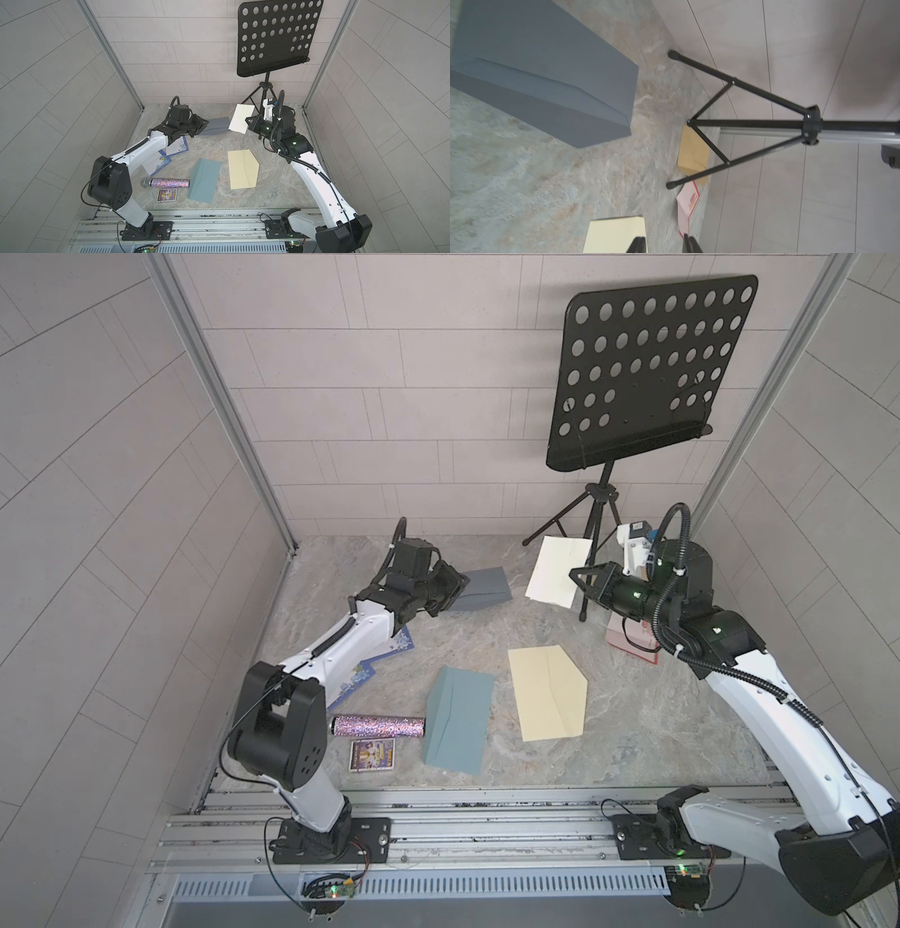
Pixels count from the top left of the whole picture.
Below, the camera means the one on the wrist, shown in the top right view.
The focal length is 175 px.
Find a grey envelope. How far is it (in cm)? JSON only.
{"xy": [543, 68], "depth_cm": 20.8}
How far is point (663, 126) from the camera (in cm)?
41.3
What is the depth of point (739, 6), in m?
0.330
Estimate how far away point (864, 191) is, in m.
0.523
